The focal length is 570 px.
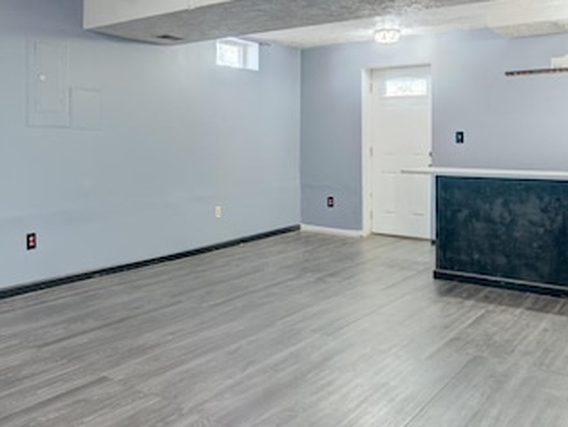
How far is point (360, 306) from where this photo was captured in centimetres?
450

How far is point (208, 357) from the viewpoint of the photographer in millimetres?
3403

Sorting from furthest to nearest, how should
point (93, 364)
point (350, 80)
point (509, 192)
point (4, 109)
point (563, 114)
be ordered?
point (350, 80)
point (563, 114)
point (509, 192)
point (4, 109)
point (93, 364)

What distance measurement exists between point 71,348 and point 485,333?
2.61 m

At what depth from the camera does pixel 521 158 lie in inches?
251

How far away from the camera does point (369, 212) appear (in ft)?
24.8

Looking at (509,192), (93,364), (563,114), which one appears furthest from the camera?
(563,114)

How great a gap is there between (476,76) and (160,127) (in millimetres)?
3561

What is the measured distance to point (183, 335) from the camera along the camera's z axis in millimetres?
3740

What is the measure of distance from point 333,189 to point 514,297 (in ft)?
10.1

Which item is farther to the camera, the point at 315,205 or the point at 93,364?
the point at 315,205

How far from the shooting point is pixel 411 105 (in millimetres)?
7174

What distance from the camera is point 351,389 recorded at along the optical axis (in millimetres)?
3077

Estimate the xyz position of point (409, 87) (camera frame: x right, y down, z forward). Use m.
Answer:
(1.54, -1.59, 7.17)

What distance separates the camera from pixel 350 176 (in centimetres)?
746

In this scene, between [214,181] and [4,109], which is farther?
[214,181]

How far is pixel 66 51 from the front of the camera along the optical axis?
4.55m

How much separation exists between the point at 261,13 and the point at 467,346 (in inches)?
104

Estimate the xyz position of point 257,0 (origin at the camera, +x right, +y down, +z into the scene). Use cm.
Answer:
(-18, -147, 378)

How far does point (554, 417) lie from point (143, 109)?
404 cm

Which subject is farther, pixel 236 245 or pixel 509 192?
pixel 236 245

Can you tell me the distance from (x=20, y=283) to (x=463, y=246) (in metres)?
3.74

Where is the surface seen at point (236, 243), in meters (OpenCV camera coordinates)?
(-0.58, 0.32, 6.75)
